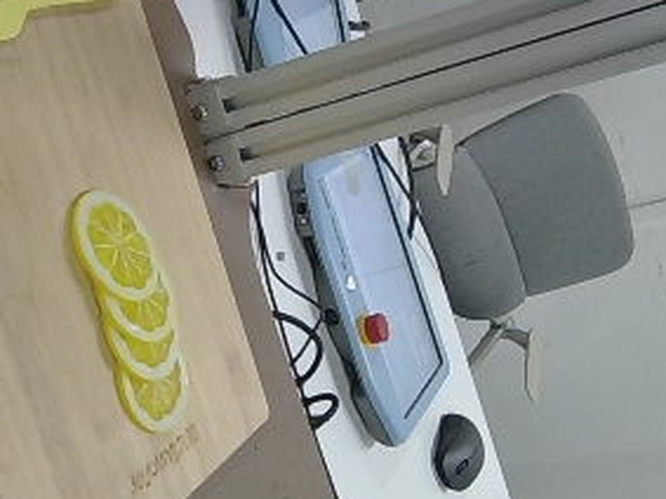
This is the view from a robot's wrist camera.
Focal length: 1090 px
(1) Would the point at column 396, row 318 be farther from the viewpoint than the point at column 504, row 330?
Solution: No
(2) need distance the point at column 441, row 493 to the point at column 337, row 377
Solution: 0.27 meters
(3) Give me the depth of the point at column 337, row 377.
Solution: 1.05 meters
(4) When you look at this picture and think about how far things are from the camera, which would you say is nearer, the point at column 617, row 483 or the point at column 184, row 213?
Solution: The point at column 184, row 213
(5) Quick one: depth of the point at column 441, row 493?
Solution: 1.23 meters
(6) Compute the depth of the point at column 507, row 274 in camera coordinates.
Solution: 2.28 meters
(7) Roughly how far is the point at column 504, row 330 from the point at column 396, row 318 in the actual scene?
Solution: 1.24 meters
(8) distance from the point at column 617, row 483 to the point at column 184, row 213?
Solution: 2.36 meters
